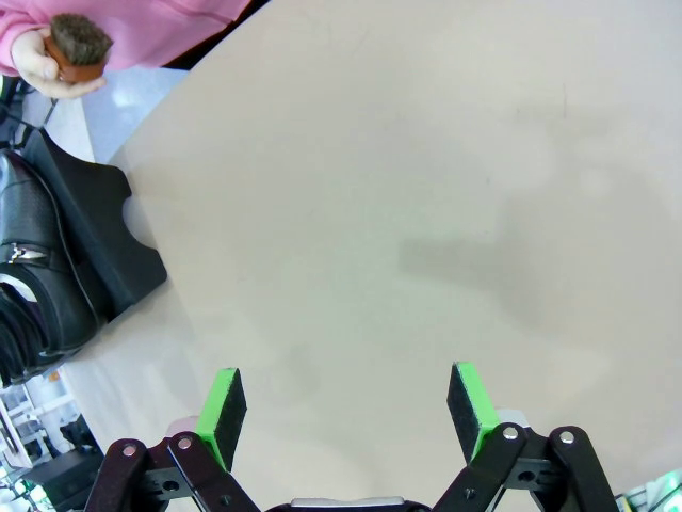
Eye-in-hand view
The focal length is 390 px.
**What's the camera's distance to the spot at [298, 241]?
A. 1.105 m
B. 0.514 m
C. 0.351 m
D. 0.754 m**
C. 0.351 m

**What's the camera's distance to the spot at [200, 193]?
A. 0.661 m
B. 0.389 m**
B. 0.389 m

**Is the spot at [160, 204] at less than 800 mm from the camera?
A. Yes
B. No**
A. Yes

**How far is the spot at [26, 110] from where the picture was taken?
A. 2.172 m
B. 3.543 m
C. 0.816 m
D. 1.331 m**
A. 2.172 m

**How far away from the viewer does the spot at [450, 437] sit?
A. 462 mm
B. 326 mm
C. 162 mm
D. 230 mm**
B. 326 mm

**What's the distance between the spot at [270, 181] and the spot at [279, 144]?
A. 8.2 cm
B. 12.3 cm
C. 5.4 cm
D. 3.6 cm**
D. 3.6 cm

